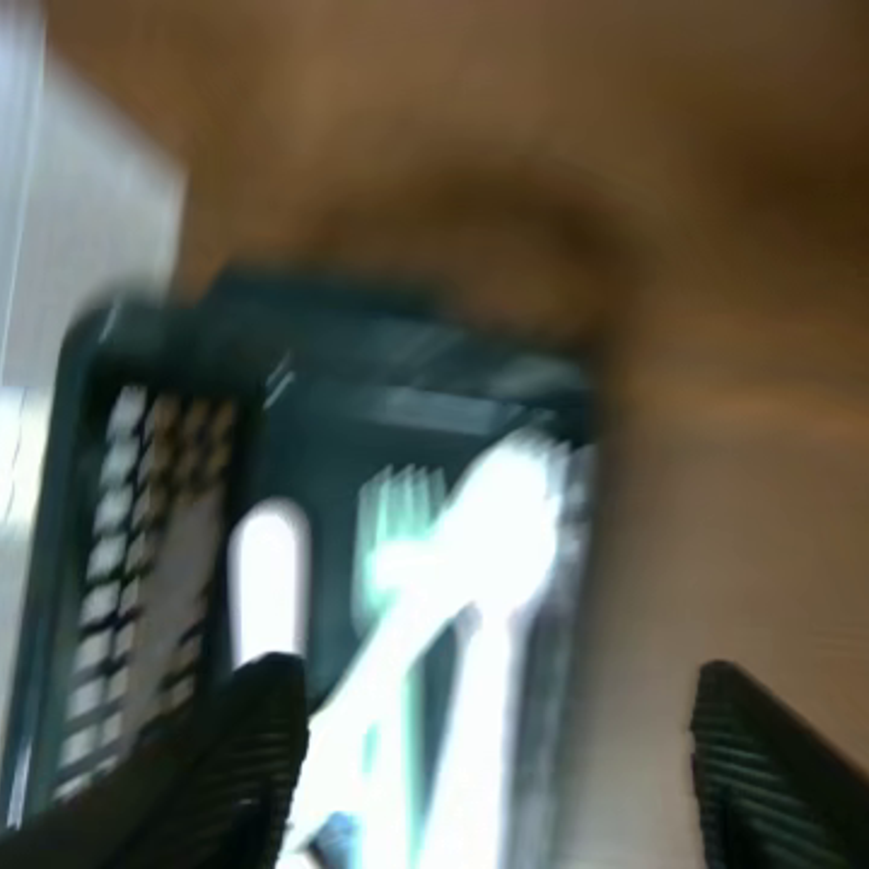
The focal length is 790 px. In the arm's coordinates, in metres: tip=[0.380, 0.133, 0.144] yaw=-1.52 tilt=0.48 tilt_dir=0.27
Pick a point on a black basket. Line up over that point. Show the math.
Black basket: at (269, 389)
Spot straight below the gripper: (549, 570)
Gap right in the image ≈ -0.090 m
Gap up in the image ≈ 0.054 m
Image right, in the arm's axes = (cos(yaw), sin(yaw)) = (cos(-1.52), sin(-1.52)) = (0.051, -0.999)
Image up, in the arm's axes = (-sin(yaw), cos(yaw)) = (0.999, 0.051)
Move = gap right × image right + gap up × image up = -0.090 × (0.051, -0.999) + 0.054 × (0.999, 0.051) = (0.049, 0.093) m
Target = tip + move = (0.380, 0.133) + (0.049, 0.093) = (0.429, 0.226) m
Distance to move = √(0.049² + 0.093²) = 0.105 m
Lined up already (within 0.02 m)? 0.105 ≥ 0.02, so no
